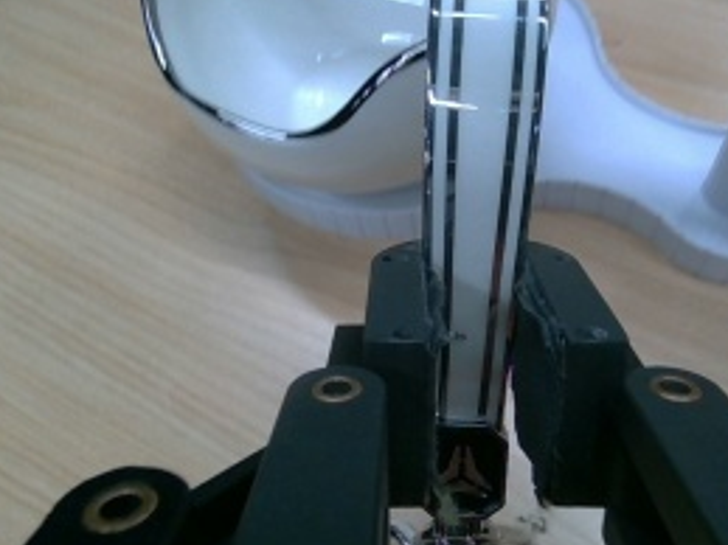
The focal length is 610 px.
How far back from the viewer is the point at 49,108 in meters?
0.311

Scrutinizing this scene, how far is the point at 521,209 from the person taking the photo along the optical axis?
90 mm

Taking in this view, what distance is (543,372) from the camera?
0.267ft

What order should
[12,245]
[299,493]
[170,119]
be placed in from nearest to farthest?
[299,493]
[12,245]
[170,119]

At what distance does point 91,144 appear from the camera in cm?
29.2

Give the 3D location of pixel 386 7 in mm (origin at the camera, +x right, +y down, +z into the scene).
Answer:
(9, -101, 230)

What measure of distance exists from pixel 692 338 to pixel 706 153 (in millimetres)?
70

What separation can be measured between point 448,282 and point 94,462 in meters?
0.166

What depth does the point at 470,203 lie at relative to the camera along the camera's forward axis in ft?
0.297

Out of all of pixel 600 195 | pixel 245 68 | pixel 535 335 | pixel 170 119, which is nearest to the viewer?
pixel 535 335

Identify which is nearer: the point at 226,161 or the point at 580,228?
the point at 580,228

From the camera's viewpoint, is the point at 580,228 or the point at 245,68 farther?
the point at 245,68

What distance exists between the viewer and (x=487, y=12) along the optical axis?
0.081 meters

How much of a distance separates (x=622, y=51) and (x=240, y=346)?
20.5 cm

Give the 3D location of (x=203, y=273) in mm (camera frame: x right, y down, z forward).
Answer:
(-61, 0, 242)

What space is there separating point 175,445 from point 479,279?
5.92 inches

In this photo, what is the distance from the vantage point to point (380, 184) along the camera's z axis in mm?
192

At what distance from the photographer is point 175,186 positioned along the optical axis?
26.9cm

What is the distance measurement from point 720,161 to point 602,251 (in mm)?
49

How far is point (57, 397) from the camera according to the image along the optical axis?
227 mm

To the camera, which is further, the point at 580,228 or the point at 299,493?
the point at 580,228

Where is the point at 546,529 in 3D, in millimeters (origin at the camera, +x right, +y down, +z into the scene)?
(53, 74, 172)

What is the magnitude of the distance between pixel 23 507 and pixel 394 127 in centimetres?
17.0
